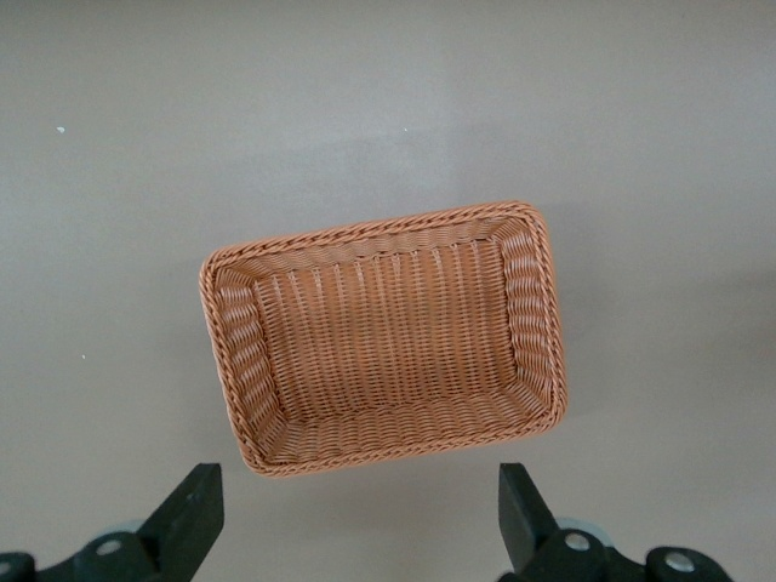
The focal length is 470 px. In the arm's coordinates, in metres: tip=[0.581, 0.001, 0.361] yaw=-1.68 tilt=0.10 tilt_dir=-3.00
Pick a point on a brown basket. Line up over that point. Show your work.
Brown basket: at (394, 338)
Spot straight below the gripper: (374, 299)
Offset right in the image ≈ 0.020 m
Offset up in the image ≈ -0.043 m
Image right, in the arm's axes = (cos(yaw), sin(yaw)) = (cos(-1.68), sin(-1.68)) = (-0.109, -0.994)
Image up, in the arm's axes = (-sin(yaw), cos(yaw)) = (0.994, -0.109)
Move = offset right × image right + offset up × image up = 0.020 × (-0.109, -0.994) + (-0.043) × (0.994, -0.109) = (-0.045, -0.015) m
Target = tip + move = (0.581, 0.001) + (-0.045, -0.015) = (0.536, -0.014) m
Length of the move = √((-0.045)² + (-0.015)²) = 0.047 m
Lined up before moving (within 0.02 m)? 0.047 ≥ 0.02, so no
